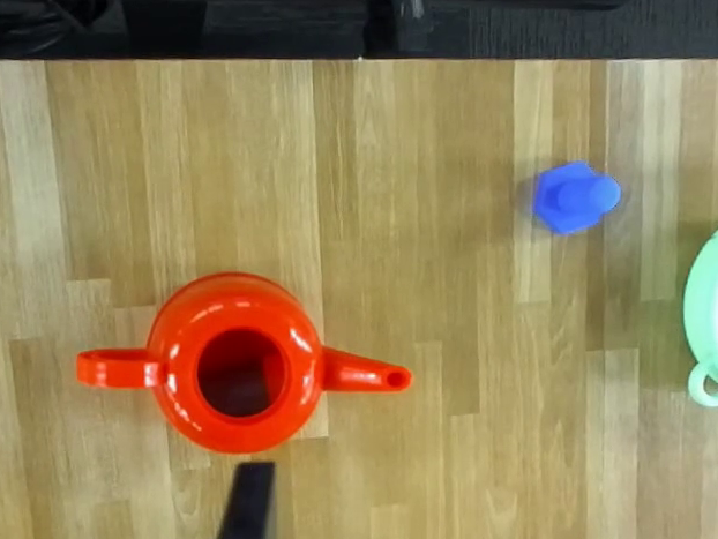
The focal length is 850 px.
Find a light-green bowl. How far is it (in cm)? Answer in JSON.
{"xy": [711, 289], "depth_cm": 57.0}
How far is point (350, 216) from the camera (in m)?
0.564
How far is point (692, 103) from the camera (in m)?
0.592
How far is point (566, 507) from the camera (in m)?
0.631
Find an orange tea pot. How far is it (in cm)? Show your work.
Position in the image: (180, 317)
Edges: (202, 447), (287, 289)
Apparent size = √((287 − 202)² + (447 − 289)²) = 179 px
Physical size ≈ 10.5 cm
Distance = focal length × physical size / apparent size = 850 × 10.5 / 179 = 49.9 cm
